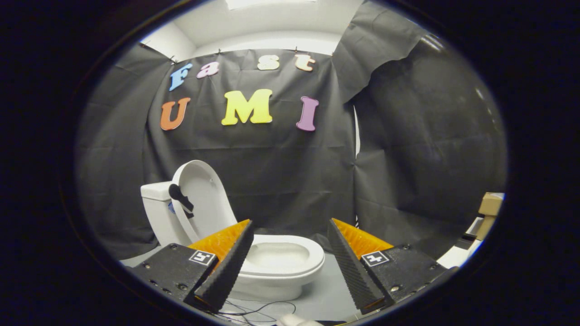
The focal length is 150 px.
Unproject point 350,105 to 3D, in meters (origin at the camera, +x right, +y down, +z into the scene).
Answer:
(0.442, -0.532, 0.987)

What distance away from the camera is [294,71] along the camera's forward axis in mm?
1018

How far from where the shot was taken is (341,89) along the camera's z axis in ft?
3.31

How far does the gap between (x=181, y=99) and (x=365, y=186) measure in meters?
1.73

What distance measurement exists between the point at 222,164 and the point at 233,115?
0.45 m

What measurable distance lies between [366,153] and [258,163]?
0.79 m

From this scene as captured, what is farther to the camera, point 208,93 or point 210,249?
point 208,93

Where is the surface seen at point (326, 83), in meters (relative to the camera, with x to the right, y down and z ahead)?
(0.286, -0.820, 1.062)

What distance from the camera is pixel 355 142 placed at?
98.9 centimetres

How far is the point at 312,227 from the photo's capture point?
1.14m

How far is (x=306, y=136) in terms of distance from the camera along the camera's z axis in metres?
1.12

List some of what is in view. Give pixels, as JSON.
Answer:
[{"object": "grey floor", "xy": [331, 294]}, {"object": "small dark fitting", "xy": [180, 199]}, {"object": "white toilet", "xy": [272, 267]}, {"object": "tank", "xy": [156, 192]}]

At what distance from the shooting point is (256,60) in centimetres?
96.3

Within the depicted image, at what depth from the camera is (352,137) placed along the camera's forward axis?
0.99 m

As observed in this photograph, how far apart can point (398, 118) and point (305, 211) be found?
1035 millimetres

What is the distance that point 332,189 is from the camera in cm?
112.4

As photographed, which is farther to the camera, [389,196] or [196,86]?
[196,86]

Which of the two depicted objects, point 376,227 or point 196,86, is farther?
point 196,86
